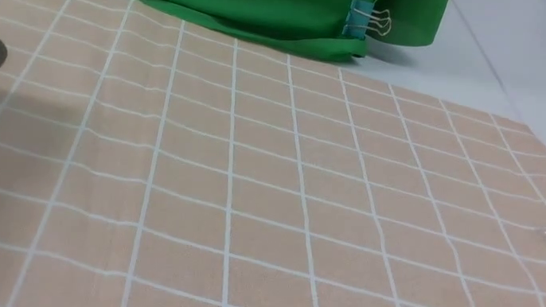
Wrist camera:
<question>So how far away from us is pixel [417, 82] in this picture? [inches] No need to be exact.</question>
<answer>26 in or so.</answer>
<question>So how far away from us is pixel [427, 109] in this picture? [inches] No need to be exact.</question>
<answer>24 in or so.</answer>
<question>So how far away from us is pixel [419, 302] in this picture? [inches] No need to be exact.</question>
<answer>16 in or so.</answer>
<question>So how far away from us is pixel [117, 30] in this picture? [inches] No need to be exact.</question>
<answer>21 in or so.</answer>
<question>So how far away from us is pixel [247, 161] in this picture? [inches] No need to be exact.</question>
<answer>18 in or so.</answer>
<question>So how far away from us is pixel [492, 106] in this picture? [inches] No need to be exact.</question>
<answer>26 in or so.</answer>
